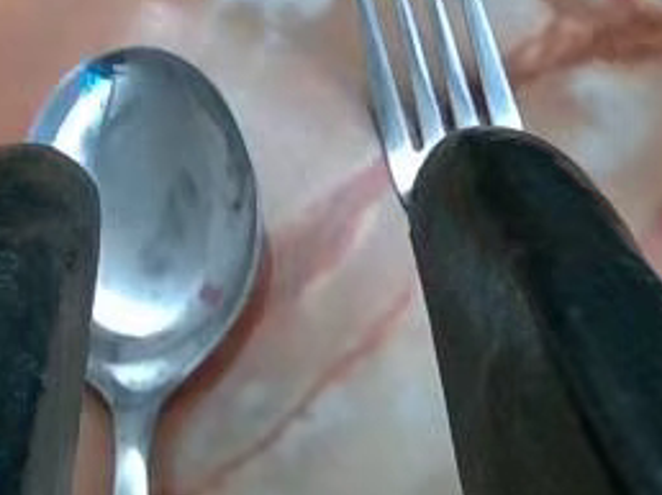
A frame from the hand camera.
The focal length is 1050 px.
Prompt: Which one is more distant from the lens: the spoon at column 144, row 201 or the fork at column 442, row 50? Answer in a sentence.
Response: The fork is farther.

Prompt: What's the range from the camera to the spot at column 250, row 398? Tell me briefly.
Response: Around 16.1 cm.

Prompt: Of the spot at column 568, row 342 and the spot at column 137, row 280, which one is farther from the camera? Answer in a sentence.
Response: I think the spot at column 137, row 280.

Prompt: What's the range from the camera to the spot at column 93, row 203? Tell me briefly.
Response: Roughly 9.9 cm.

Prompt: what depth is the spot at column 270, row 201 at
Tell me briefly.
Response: Approximately 18.0 cm.

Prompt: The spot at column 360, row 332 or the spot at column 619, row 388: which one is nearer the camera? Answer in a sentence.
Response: The spot at column 619, row 388 is nearer the lens.

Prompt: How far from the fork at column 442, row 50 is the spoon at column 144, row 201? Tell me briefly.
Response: ~6.7 cm

